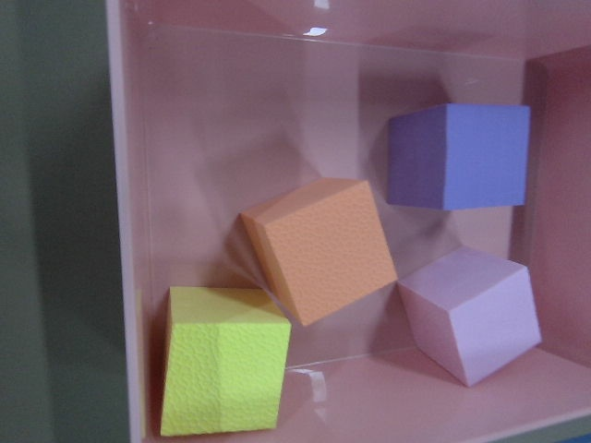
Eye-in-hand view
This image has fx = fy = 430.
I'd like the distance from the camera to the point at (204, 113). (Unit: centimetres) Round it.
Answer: It's roughly 26 centimeters from the lens.
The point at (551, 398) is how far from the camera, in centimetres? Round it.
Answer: Maybe 27 centimeters.
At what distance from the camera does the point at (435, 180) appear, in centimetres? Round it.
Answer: 26 centimeters, roughly.
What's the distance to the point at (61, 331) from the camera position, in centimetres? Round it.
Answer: Approximately 25 centimeters.
